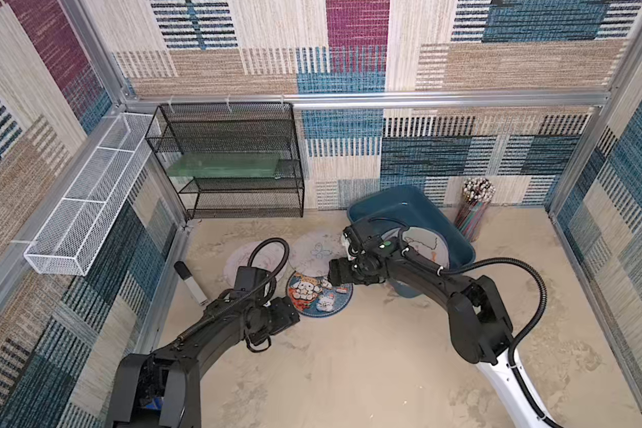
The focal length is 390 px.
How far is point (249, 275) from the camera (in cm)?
75.0
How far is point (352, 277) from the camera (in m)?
0.951
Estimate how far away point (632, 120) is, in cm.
91.6
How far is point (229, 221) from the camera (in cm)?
120.7
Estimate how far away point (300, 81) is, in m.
0.938
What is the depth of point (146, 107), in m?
0.943
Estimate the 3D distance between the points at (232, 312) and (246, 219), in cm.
61.8
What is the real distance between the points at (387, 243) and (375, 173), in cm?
41.7
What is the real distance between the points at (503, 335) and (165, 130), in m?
0.893
